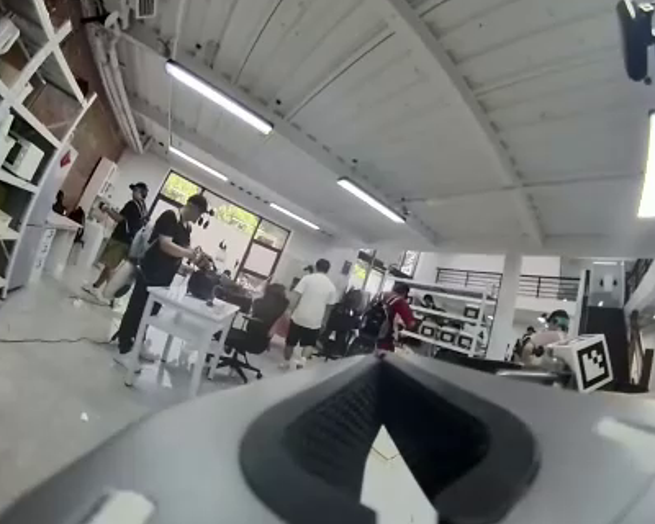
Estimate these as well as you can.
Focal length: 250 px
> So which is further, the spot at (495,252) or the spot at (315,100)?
The spot at (495,252)
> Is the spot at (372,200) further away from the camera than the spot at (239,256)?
No
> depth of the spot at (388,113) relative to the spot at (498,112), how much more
Around 57 centimeters
